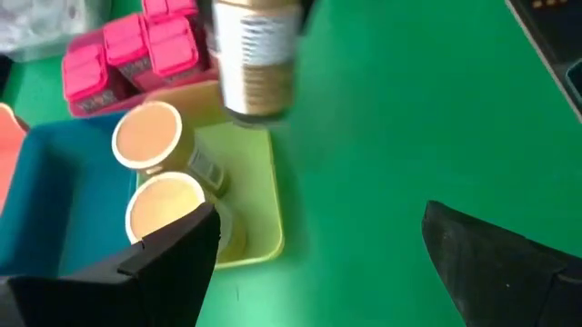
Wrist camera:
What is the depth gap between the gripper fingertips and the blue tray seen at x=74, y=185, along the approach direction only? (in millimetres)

228 millimetres

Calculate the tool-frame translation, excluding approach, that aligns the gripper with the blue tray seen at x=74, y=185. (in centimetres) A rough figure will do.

left by 28 centimetres and down by 9 centimetres

